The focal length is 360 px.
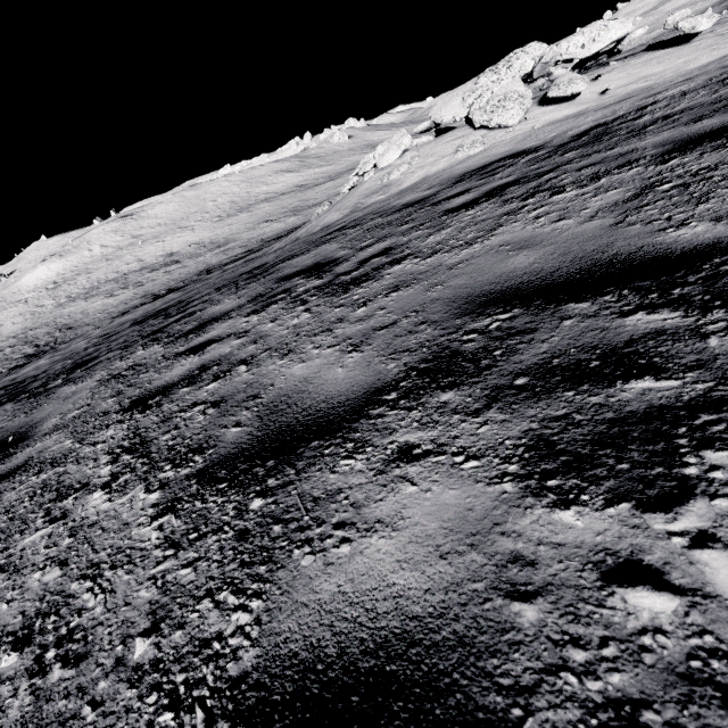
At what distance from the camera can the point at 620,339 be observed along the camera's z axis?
135 cm

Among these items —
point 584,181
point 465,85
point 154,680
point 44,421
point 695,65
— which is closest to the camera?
point 154,680

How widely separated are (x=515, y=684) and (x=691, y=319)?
1313 millimetres

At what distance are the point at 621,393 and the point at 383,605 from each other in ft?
3.10

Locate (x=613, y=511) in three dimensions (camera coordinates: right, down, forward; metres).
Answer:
(0.58, 0.34, 0.85)

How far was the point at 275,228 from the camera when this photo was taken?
127 feet

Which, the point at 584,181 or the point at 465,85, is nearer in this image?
the point at 584,181

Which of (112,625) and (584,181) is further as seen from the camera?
(584,181)

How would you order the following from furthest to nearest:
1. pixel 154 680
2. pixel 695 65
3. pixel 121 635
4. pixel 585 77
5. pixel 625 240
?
pixel 585 77, pixel 695 65, pixel 625 240, pixel 121 635, pixel 154 680

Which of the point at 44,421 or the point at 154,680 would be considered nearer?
the point at 154,680

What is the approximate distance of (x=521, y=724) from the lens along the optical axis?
0.62 m

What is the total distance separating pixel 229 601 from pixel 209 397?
179 centimetres

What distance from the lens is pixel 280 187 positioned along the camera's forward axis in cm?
6172

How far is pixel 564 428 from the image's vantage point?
1.12 meters

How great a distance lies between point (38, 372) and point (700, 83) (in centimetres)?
1644

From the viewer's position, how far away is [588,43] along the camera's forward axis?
9.41 metres

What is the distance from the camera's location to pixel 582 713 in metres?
0.60

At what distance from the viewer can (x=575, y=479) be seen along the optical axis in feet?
3.16

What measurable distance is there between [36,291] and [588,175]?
73.3 meters

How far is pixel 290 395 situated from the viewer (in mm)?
2125

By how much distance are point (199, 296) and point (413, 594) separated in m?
9.52

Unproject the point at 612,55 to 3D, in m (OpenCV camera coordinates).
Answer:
(7.06, -8.78, 10.34)

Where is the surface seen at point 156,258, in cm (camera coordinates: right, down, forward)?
(-2716, -1377, 4762)
